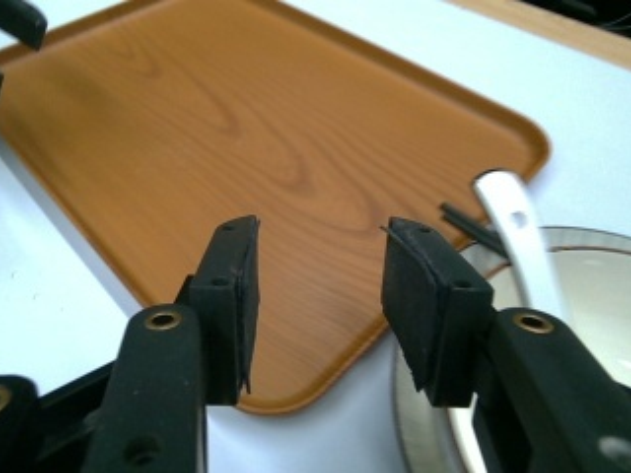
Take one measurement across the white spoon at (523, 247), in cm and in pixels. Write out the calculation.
Real size ≈ 1.4 cm
Edges: (506, 255), (543, 240)
Size in pixels = sqrt((543 - 506)^2 + (255 - 240)^2) = 40 px
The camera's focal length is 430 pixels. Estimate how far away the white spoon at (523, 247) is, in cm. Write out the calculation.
Distance from the camera = focal length * real size / size in pixels = 430 * 1.4 / 40 = 15.1 cm
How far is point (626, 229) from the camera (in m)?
0.245
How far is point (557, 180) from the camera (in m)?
0.270
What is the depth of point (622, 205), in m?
0.256
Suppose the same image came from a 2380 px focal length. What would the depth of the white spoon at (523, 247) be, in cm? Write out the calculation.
Distance from the camera = focal length * real size / size in pixels = 2380 * 1.4 / 40 = 83.3 cm
